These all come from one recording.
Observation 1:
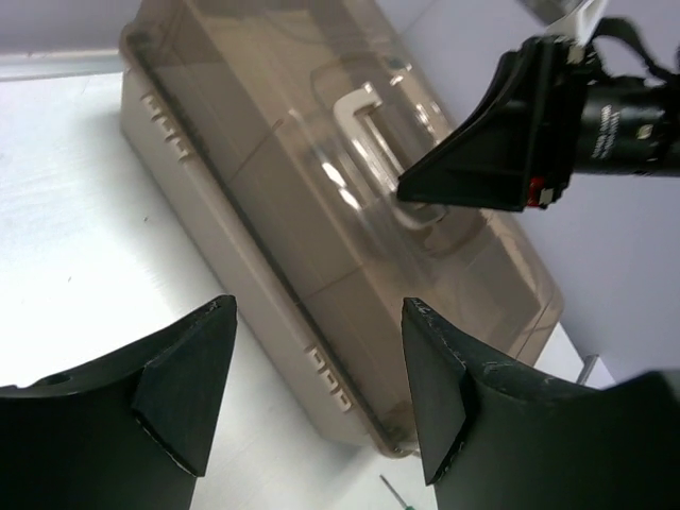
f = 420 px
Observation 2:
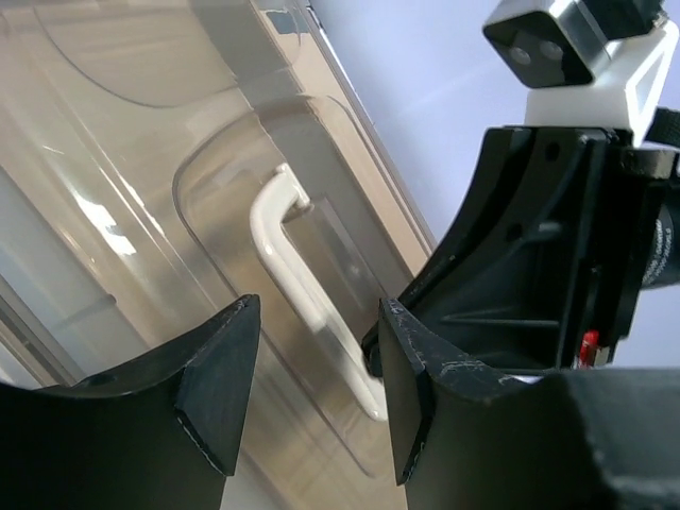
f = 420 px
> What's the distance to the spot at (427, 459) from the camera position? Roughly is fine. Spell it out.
seven centimetres
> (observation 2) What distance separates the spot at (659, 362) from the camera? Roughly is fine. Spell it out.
sixty-nine centimetres
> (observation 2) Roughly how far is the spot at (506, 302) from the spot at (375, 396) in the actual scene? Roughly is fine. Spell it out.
seven centimetres
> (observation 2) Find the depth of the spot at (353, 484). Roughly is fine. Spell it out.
twenty-eight centimetres
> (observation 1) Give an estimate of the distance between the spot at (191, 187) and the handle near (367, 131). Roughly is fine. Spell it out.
fifteen centimetres
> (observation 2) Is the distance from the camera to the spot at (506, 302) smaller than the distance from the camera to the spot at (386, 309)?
no
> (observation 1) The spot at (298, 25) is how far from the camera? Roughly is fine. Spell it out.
thirty centimetres
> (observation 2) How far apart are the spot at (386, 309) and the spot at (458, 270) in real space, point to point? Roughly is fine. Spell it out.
six centimetres
